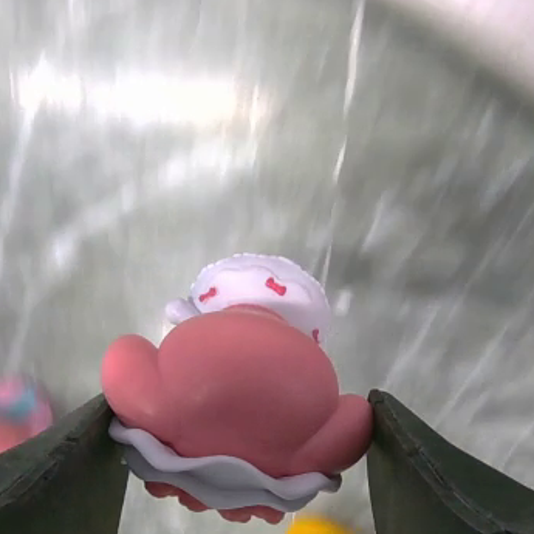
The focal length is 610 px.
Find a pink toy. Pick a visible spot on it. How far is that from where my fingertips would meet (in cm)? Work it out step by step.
Where the fingertips would meet: pixel (246, 405), depth: about 14.9 cm
Pink toy: pixel (234, 421), depth: about 11.6 cm
Forward = object depth - fingertip depth = 11.6 - 14.9 = -3.3 cm
Right of the fingertips: about -0.1 cm
Down from the fingertips: about -0.1 cm
Straight-line distance = sqrt(forward^2 + right^2 + down^2) = sqrt((-3.3)^2 + (-0.1)^2 + (-0.1)^2) = 3.3 cm
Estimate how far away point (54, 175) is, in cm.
25.2
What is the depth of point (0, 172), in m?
0.253
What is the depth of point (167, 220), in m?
0.253
